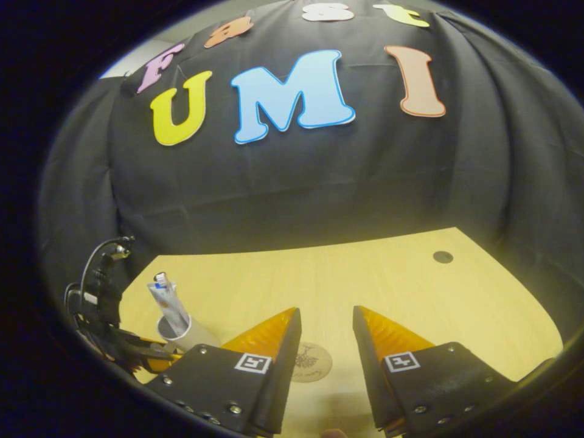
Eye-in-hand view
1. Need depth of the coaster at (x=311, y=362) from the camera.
22.3 centimeters
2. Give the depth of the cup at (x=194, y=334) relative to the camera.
22.1 centimeters
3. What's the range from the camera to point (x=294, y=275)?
45.4 centimeters
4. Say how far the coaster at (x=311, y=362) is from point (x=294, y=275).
24.9 centimeters
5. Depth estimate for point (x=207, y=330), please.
31.1 centimeters
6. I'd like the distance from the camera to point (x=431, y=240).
44.5 centimeters
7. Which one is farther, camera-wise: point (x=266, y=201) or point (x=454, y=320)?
Point (x=266, y=201)
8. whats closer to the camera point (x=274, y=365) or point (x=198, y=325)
Point (x=274, y=365)
